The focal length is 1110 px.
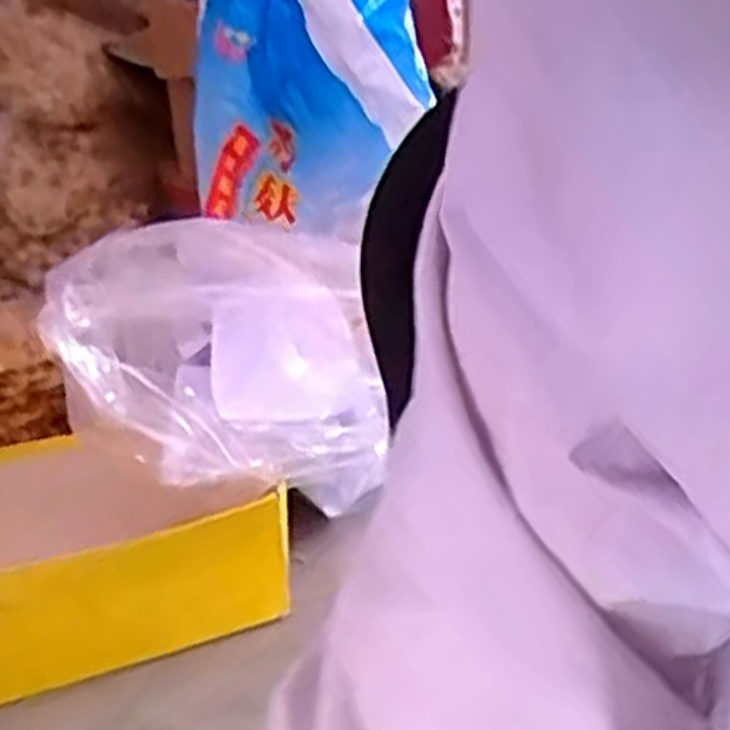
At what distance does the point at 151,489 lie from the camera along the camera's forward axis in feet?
3.38

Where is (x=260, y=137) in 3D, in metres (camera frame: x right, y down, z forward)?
(-0.117, -0.256, 1.283)

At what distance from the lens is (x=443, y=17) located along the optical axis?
138.1cm

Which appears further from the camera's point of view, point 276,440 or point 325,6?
point 325,6

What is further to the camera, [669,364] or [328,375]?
[328,375]

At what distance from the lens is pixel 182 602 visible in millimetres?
951

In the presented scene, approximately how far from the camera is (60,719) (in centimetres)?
85.8

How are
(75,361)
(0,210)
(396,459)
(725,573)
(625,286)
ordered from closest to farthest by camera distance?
(625,286), (725,573), (396,459), (75,361), (0,210)

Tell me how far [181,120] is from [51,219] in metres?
0.23

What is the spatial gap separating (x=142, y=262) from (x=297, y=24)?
433 millimetres

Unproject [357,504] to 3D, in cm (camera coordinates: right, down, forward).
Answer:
(-0.8, 14.4, 113.9)

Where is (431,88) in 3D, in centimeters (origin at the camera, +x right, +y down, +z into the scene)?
(7.5, -30.9, 127.1)

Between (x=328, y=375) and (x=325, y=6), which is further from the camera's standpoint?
(x=325, y=6)

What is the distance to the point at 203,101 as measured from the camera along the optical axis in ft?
4.09

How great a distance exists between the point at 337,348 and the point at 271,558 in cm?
19.6

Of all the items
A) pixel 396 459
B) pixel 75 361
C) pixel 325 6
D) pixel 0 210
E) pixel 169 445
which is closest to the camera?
pixel 396 459

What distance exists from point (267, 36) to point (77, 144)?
46.4cm

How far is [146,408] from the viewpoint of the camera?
3.080 ft

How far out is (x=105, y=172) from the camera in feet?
5.33

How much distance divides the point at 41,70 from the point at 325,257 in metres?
0.87

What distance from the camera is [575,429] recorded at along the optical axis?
0.24 meters

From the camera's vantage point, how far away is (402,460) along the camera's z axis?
13.11 inches

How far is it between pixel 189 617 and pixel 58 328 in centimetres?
28.6
